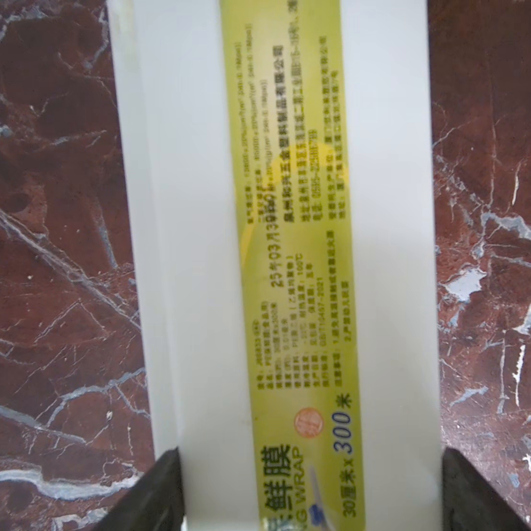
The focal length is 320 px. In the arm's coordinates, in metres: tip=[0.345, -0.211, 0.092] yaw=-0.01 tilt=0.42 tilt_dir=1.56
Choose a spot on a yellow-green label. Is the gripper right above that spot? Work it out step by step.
Yellow-green label: pixel (283, 49)
Going straight down, the gripper lands at: (312, 467)
Offset right in the picture: about -0.007 m
Offset up in the picture: about 0.106 m
Picture right, in the arm's axes = (cos(yaw), sin(yaw)) = (cos(-0.01), sin(-0.01)) = (1.000, -0.010)
Picture up, in the arm's axes = (-sin(yaw), cos(yaw)) = (0.010, 1.000)
Move = offset right * picture right + offset up * picture up = -0.007 * (1.000, -0.010) + 0.106 * (0.010, 1.000) = (-0.006, 0.106) m
New position = tip + move = (0.345, -0.211) + (-0.006, 0.106) = (0.339, -0.105) m
Length of the move = sqrt((-0.006)^2 + 0.106^2) = 0.106 m
Lined up (within 0.02 m)? 0.106 >= 0.02, so no
